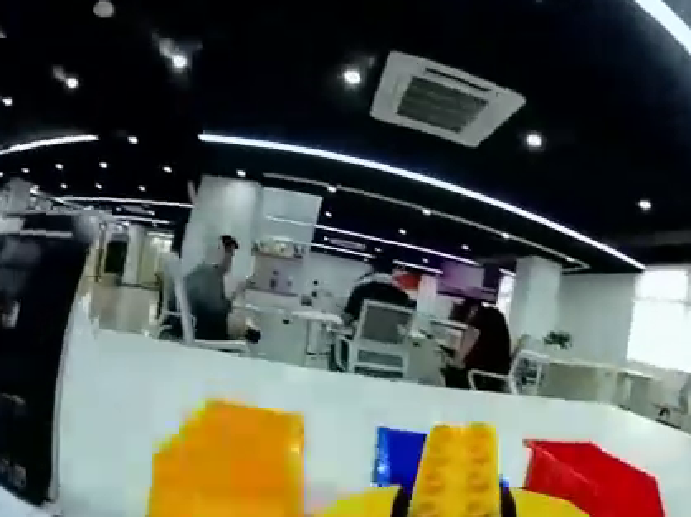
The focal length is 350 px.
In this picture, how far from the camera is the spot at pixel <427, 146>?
3.34 metres
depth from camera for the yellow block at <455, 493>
0.09 metres
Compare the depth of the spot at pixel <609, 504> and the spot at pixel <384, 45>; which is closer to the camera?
the spot at pixel <609, 504>
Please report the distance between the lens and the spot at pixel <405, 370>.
2.62 metres
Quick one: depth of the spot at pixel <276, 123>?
3.40 metres
